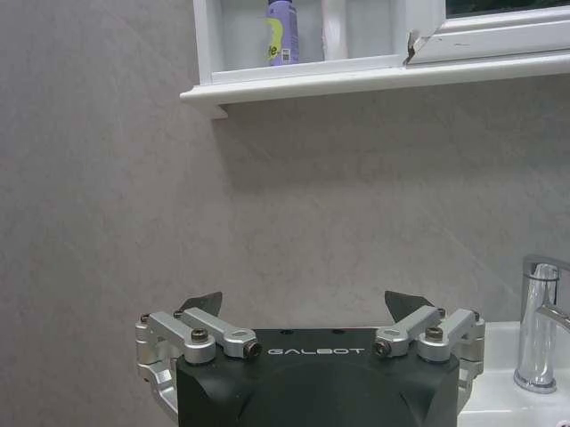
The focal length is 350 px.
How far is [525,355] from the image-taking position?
49.9 cm

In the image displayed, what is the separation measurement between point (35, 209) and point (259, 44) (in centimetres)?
49.7

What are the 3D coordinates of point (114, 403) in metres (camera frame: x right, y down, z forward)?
(-0.323, 0.351, 0.654)

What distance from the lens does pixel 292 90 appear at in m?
0.453

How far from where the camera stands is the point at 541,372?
495mm

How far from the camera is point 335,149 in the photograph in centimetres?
57.0

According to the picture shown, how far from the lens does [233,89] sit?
453mm

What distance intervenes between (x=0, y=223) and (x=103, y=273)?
0.218 m

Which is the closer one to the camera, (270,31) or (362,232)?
(270,31)

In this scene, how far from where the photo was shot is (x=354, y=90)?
45.9 centimetres

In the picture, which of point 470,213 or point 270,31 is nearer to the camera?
point 270,31

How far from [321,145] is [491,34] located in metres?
0.265

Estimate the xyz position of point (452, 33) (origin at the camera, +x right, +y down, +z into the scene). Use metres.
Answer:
(0.206, -0.228, 0.430)

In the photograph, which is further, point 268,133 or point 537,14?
point 268,133

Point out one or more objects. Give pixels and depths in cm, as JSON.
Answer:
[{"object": "tap", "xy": [539, 330], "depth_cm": 48.3}, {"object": "purple bottle", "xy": [282, 30], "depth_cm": 48.4}]

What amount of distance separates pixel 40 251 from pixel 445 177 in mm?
723

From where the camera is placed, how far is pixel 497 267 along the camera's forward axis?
1.848 ft

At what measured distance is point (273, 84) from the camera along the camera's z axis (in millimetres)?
450
